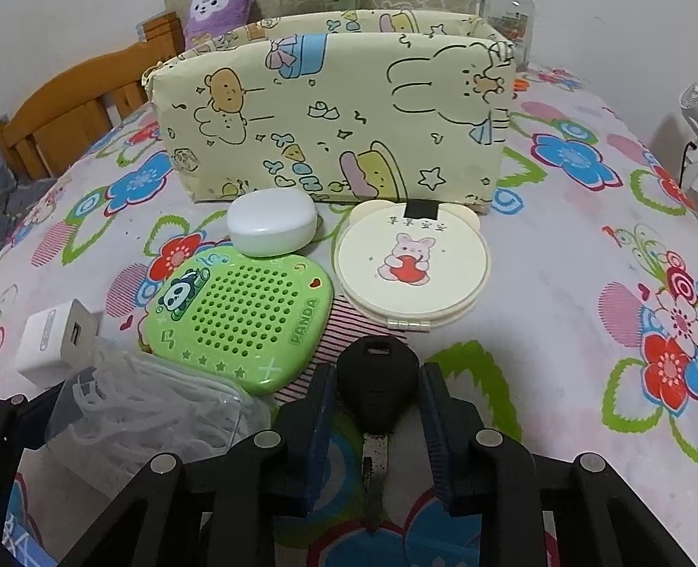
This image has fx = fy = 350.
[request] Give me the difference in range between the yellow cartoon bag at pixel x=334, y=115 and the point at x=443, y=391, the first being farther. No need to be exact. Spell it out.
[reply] five centimetres
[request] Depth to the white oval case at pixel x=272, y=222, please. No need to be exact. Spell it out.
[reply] sixteen centimetres
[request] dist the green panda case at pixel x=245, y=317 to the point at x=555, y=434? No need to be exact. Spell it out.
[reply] thirteen centimetres
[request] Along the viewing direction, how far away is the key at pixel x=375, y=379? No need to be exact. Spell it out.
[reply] twelve centimetres
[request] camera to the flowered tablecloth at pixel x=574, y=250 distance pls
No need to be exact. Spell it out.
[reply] sixteen centimetres
